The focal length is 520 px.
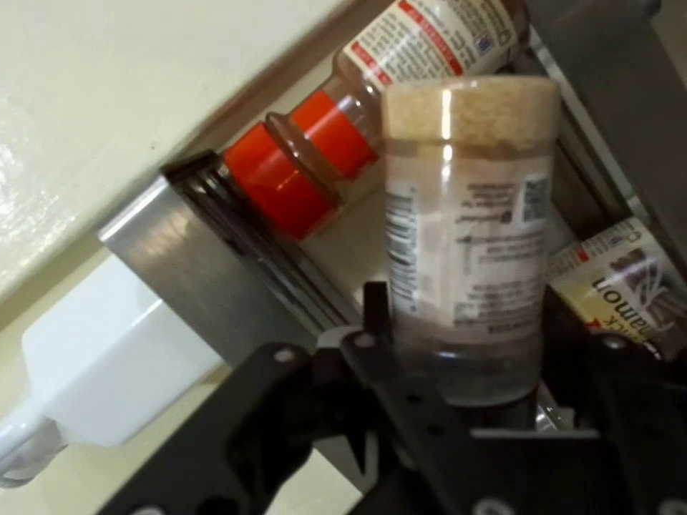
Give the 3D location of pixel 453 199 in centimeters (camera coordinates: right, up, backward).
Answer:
(2.6, 1.4, -12.2)

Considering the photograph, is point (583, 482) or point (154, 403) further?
point (154, 403)

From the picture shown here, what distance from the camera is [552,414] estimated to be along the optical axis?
227 mm

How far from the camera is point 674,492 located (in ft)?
0.231

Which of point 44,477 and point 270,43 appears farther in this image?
point 44,477

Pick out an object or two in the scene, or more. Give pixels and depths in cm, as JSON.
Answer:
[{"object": "white bottle", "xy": [112, 350], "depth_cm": 18.4}, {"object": "red-capped bottle", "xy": [363, 103], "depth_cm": 17.7}]

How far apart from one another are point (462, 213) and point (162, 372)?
0.401ft

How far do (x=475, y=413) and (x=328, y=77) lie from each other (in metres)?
0.133

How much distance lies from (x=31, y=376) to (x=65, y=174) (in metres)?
0.077

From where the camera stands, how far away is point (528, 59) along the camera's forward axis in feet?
0.612

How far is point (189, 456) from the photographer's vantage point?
0.288 feet

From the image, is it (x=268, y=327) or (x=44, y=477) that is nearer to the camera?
(x=268, y=327)

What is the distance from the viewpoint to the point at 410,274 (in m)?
0.134

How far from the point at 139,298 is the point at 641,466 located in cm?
15.7

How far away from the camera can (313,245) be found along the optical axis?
0.236 metres

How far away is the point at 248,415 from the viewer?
0.320 feet

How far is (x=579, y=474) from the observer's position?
85mm

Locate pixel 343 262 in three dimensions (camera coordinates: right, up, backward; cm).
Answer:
(0.0, -0.2, -23.8)
